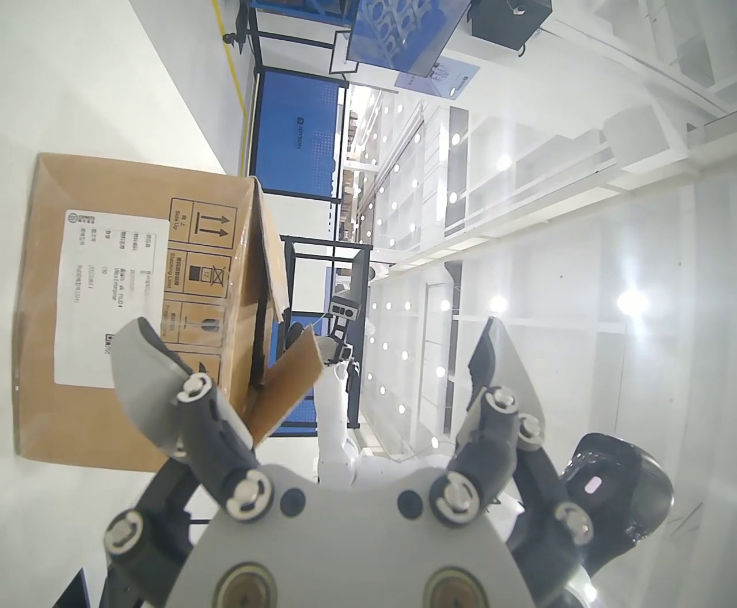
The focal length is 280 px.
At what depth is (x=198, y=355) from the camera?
197 mm

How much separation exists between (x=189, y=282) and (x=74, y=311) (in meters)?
0.081

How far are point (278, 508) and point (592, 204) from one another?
21.090ft

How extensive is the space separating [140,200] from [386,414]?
7.337 meters

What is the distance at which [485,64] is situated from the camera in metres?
2.824

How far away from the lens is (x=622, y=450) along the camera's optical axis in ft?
1.628

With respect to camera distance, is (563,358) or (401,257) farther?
(401,257)

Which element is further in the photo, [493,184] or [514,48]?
[493,184]

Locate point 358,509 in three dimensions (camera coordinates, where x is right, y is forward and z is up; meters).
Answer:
(0.001, 0.055, -0.041)

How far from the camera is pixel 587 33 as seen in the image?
270.3cm

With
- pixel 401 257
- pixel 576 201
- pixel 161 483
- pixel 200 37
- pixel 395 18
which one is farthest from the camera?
pixel 401 257

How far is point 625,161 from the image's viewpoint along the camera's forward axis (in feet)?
11.629

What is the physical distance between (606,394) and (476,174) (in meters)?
4.310

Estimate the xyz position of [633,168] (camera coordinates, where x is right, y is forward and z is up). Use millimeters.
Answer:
(4044, 3628, 2012)

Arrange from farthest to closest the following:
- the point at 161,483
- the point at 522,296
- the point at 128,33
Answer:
the point at 522,296 → the point at 128,33 → the point at 161,483

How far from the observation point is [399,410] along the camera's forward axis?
6.748m

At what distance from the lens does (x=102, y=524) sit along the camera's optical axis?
11.75 inches

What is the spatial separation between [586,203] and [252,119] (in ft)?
17.280

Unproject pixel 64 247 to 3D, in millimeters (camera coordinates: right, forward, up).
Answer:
(-204, 182, 43)

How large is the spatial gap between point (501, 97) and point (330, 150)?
2.234 metres

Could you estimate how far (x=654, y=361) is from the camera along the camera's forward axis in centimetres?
384.4

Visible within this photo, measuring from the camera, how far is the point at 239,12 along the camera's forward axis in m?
2.152
